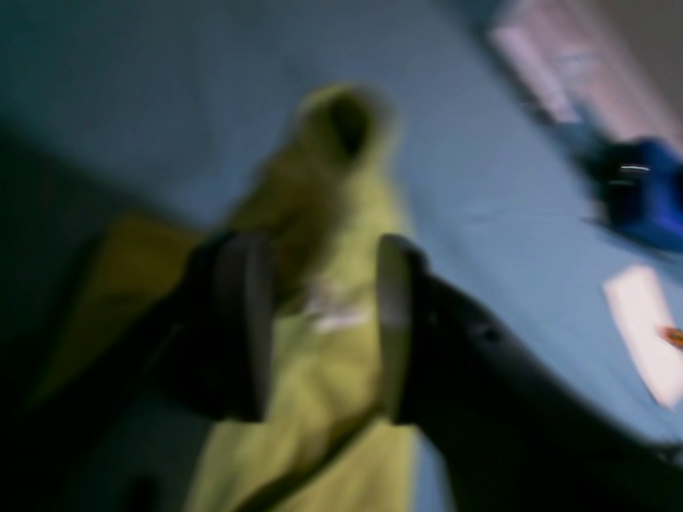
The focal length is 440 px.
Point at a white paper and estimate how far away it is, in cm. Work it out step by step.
Location: (635, 295)
Edges: (624, 271), (678, 401)
Span in the image = √((678 − 624)² + (401 − 271)²) = 141 px
Physical span ≈ 15.5 cm
Depth = focal length × physical span ÷ span in the image = 440 × 15.5 ÷ 141 = 48.4 cm
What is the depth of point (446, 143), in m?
0.367
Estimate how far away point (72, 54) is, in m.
0.242
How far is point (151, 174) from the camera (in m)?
0.253
